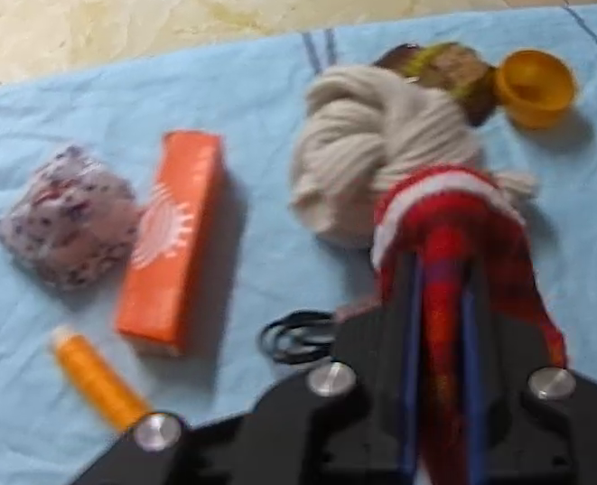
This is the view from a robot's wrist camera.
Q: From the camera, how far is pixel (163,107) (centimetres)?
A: About 27 centimetres.
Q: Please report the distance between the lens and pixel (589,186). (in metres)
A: About 0.24 metres.
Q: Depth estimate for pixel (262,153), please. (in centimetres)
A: About 26 centimetres.
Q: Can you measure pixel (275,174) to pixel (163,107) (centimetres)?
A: About 7 centimetres.
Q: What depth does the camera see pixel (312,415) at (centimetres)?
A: About 8 centimetres.
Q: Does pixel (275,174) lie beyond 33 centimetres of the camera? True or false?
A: False.
